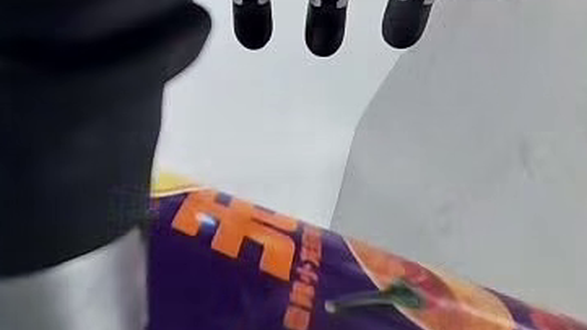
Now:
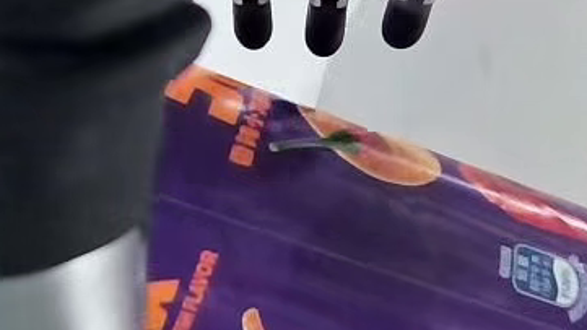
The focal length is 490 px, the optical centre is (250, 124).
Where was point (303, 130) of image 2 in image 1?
[359, 282]
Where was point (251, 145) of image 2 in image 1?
[306, 305]
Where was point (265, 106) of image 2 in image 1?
[317, 252]
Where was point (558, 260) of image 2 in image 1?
out of view
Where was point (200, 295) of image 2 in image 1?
out of view
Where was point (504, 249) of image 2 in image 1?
out of view
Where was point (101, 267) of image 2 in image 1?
on the gripper
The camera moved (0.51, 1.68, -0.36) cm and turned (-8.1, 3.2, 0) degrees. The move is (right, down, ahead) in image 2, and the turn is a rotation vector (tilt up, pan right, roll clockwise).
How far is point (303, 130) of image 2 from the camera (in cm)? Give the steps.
Match in image 1: (359, 282)
Lens distortion: small
Corrected for the turn = (359, 282) rotated by (8.1, -3.2, 0) degrees = (327, 207)
Shift in y = 207 − 130 = 77 px
Pixels from centre = 207 − 124 = 83 px
Depth = (focal length × move down − pixels from centre × move ahead) ÷ shift = (490 × 1.68 − 83 × (-0.36)) ÷ 77 = (823.2 − (-29.88)) ÷ 77 = 853.08 ÷ 77 = 11.1 cm
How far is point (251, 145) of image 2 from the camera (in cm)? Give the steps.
Match in image 1: (306, 305)
Lens distortion: small
Corrected for the turn = (306, 305) rotated by (8.1, -3.2, 0) degrees = (277, 229)
Shift in y = 229 − 145 = 84 px
Pixels from centre = 229 − 124 = 105 px
Depth = (focal length × move down − pixels from centre × move ahead) ÷ shift = (490 × 1.68 − 105 × (-0.36)) ÷ 84 = (823.2 − (-37.8)) ÷ 84 = 861 ÷ 84 = 10.2 cm
